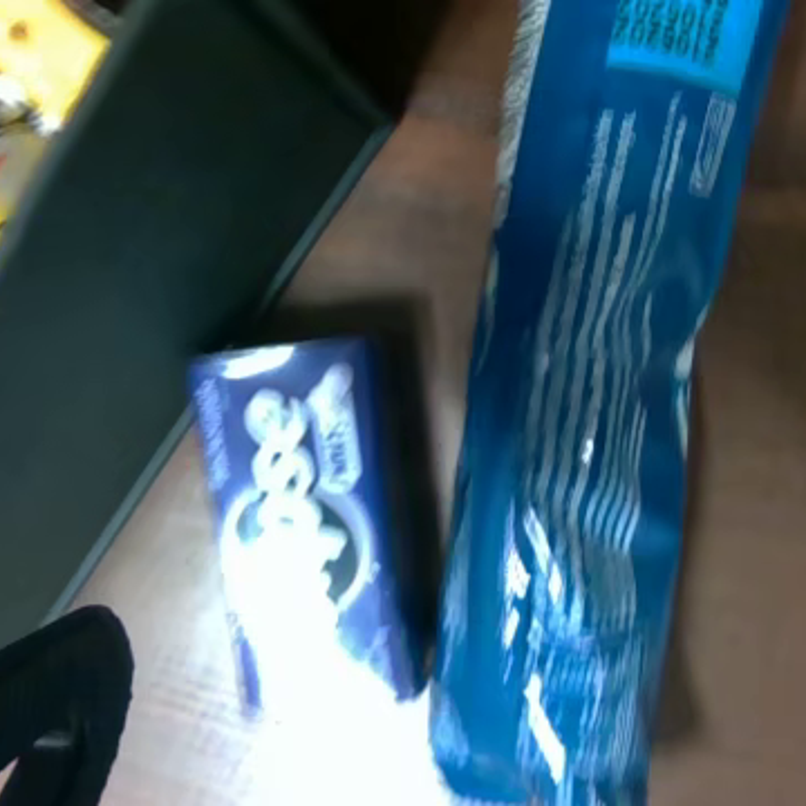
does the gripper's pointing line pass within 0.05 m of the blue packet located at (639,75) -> no
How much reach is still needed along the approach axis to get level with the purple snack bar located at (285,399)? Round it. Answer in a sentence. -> Looking down the gripper's axis, the fingertips are behind the purple snack bar by 0.06 m.
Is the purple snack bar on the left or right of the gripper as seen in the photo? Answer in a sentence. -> The side of the gripper that the purple snack bar is on is the left.
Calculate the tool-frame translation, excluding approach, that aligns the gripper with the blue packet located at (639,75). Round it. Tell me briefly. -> The gripper should go 0.03 m right and 0.07 m up.
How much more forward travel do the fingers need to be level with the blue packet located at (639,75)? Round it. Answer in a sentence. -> The along-axis distance from the fingertips to the blue packet located at (639,75) works out to 0.04 m.
